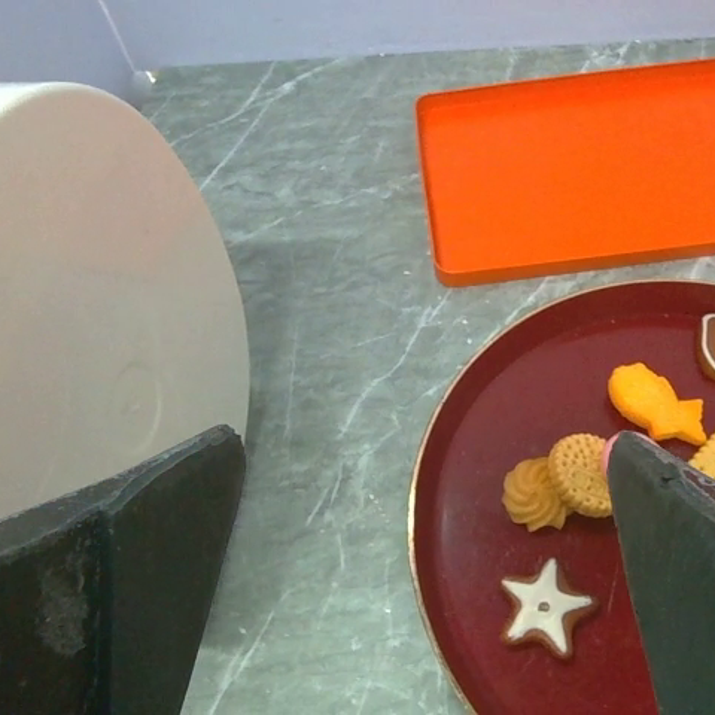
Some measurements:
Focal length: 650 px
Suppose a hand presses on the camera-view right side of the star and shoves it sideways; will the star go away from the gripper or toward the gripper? toward the gripper
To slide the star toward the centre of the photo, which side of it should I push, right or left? right
